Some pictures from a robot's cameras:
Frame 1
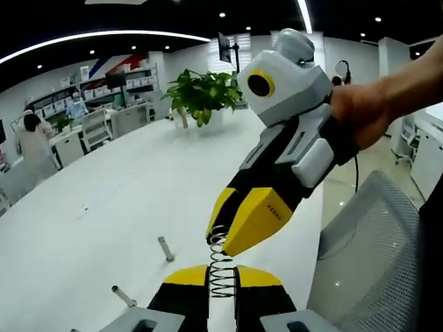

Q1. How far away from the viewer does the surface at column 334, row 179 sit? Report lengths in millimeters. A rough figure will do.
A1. 1900 mm

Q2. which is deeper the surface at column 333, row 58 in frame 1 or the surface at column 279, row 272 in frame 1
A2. The surface at column 333, row 58 in frame 1

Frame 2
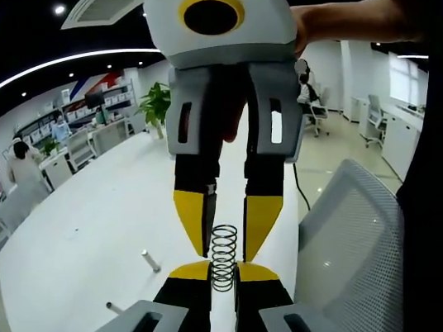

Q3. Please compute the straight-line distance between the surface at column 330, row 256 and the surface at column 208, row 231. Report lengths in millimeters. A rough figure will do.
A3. 232 mm

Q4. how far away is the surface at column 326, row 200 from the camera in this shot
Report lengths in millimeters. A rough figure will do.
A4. 261 mm

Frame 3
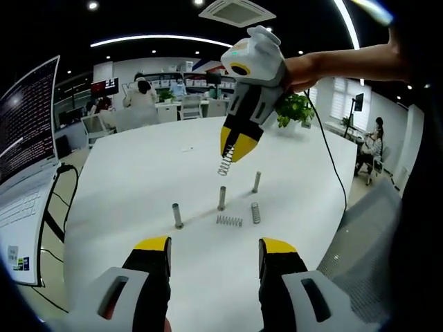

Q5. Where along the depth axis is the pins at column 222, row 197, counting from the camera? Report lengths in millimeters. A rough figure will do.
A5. 296 mm

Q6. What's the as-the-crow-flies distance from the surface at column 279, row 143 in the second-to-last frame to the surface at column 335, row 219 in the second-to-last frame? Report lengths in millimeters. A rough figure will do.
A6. 232 mm

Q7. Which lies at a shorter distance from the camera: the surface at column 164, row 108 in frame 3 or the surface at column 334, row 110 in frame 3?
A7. The surface at column 164, row 108 in frame 3

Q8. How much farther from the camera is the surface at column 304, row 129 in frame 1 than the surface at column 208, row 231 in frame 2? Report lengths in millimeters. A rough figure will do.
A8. 24 mm

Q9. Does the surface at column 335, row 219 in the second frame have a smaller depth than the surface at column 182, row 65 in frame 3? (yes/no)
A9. Yes

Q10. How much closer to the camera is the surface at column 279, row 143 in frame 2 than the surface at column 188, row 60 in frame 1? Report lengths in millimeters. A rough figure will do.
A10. 5993 mm

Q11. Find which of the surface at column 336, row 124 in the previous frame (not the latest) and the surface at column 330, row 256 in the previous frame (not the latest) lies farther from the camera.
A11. The surface at column 336, row 124 in the previous frame (not the latest)

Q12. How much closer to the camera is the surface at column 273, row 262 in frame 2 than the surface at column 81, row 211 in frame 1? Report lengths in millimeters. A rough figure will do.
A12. 174 mm

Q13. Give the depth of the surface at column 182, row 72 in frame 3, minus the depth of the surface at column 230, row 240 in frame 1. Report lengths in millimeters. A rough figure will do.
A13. 4487 mm

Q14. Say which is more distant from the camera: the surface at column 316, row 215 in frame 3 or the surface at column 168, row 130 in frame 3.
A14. The surface at column 168, row 130 in frame 3

